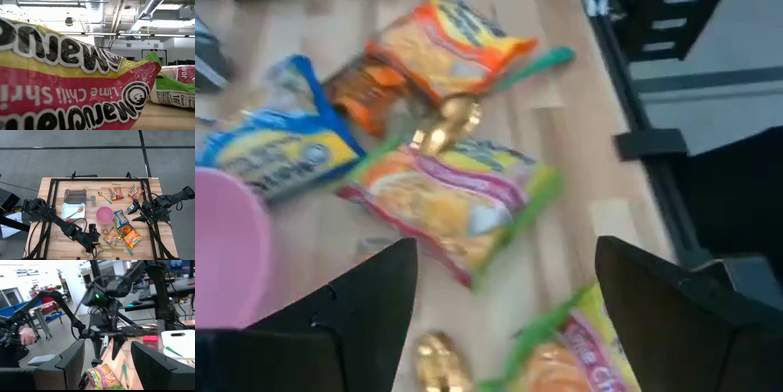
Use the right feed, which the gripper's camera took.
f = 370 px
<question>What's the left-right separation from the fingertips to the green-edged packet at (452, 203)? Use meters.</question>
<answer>left 0.03 m</answer>
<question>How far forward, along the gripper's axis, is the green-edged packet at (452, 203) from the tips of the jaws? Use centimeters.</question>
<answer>around 14 cm</answer>
